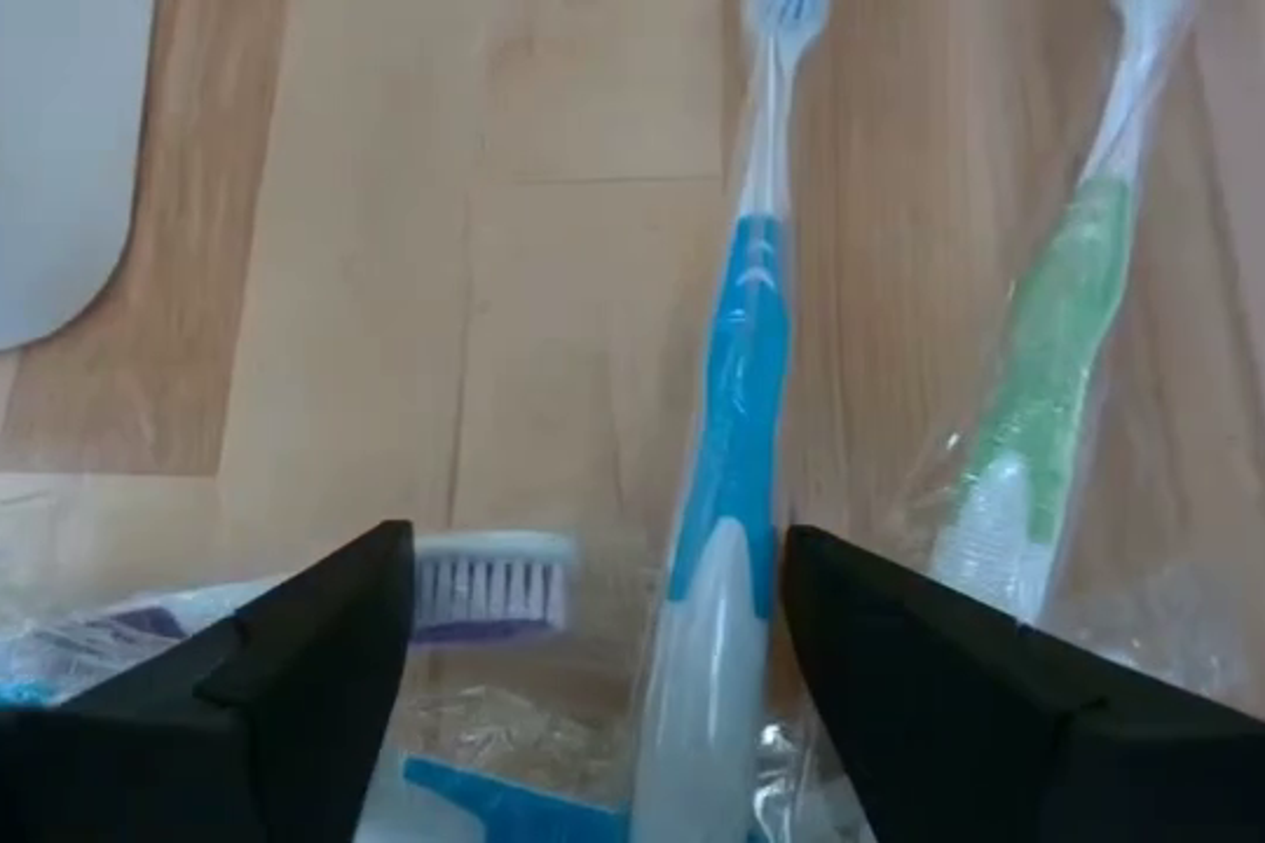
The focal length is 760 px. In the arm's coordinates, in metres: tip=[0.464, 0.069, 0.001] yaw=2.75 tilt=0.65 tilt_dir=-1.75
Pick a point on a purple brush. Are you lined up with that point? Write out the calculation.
Purple brush: pixel (472, 581)
Going straight down, the gripper lands at: (608, 560)
Error right in the picture ≈ -0.021 m
Error up in the picture ≈ -0.003 m
Picture right, in the arm's axes = (cos(yaw), sin(yaw)) = (cos(2.75), sin(2.75)) = (-0.924, 0.382)
Picture up, in the arm's axes = (-sin(yaw), cos(yaw)) = (-0.382, -0.924)
Move = error right * picture right + error up * picture up = -0.021 * (-0.924, 0.382) + (-0.003) * (-0.382, -0.924) = (0.021, -0.005) m
Target = tip + move = (0.464, 0.069) + (0.021, -0.005) = (0.485, 0.064) m
Length of the move = sqrt(0.021^2 + (-0.005)^2) = 0.022 m
Lined up (within 0.02 m)? 0.022 >= 0.02, so no
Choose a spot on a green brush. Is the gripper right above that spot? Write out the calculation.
Green brush: pixel (1048, 373)
Going straight down, the gripper lands at: (608, 560)
Error right in the picture ≈ 0.068 m
Error up in the picture ≈ 0.027 m
Picture right, in the arm's axes = (cos(yaw), sin(yaw)) = (cos(2.75), sin(2.75)) = (-0.924, 0.382)
Picture up, in the arm's axes = (-sin(yaw), cos(yaw)) = (-0.382, -0.924)
Move = error right * picture right + error up * picture up = 0.068 * (-0.924, 0.382) + 0.027 * (-0.382, -0.924) = (-0.073, 0.001) m
Target = tip + move = (0.464, 0.069) + (-0.073, 0.001) = (0.391, 0.070) m
Length of the move = sqrt((-0.073)^2 + 0.001^2) = 0.073 m
Lined up (within 0.02 m)? 0.073 >= 0.02, so no
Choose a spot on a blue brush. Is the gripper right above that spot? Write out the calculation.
Blue brush: pixel (739, 446)
Going straight down, the gripper lands at: (608, 560)
Error right in the picture ≈ 0.020 m
Error up in the picture ≈ 0.016 m
Picture right, in the arm's axes = (cos(yaw), sin(yaw)) = (cos(2.75), sin(2.75)) = (-0.924, 0.382)
Picture up, in the arm's axes = (-sin(yaw), cos(yaw)) = (-0.382, -0.924)
Move = error right * picture right + error up * picture up = 0.020 * (-0.924, 0.382) + 0.016 * (-0.382, -0.924) = (-0.025, -0.007) m
Target = tip + move = (0.464, 0.069) + (-0.025, -0.007) = (0.439, 0.062) m
Length of the move = sqrt((-0.025)^2 + (-0.007)^2) = 0.026 m
Lined up (within 0.02 m)? 0.026 >= 0.02, so no
